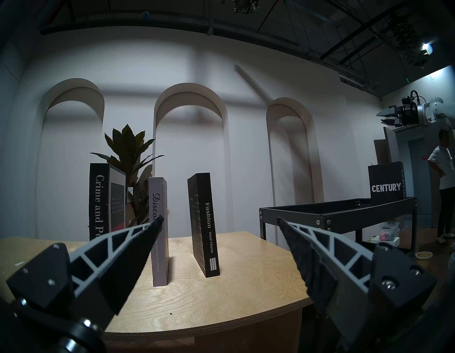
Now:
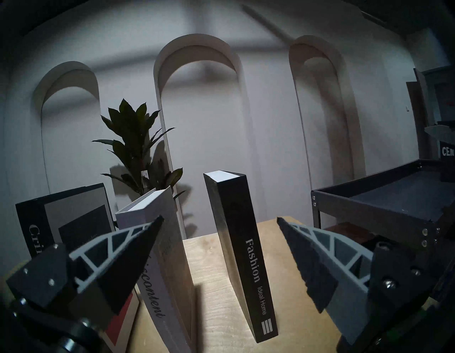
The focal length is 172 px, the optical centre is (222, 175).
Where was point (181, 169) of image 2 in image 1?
hidden
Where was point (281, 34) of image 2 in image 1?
[263, 95]
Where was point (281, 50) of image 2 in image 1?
[261, 107]
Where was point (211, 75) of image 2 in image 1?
[201, 118]
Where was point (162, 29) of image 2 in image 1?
[168, 73]
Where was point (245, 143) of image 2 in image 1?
[222, 178]
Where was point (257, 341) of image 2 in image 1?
[206, 276]
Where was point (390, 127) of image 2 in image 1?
[350, 179]
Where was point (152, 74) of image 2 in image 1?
[153, 108]
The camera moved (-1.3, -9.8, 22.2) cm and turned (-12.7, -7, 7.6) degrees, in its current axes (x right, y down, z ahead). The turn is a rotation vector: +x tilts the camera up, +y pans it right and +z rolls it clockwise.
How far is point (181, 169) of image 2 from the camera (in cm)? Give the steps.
Same point in image 1: hidden, so can't triangulate
Estimated depth: about 137.4 cm
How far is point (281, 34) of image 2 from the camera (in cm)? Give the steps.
Same point in image 1: (263, 95)
Lens distortion: too large to triangulate
Estimated depth: about 154.0 cm
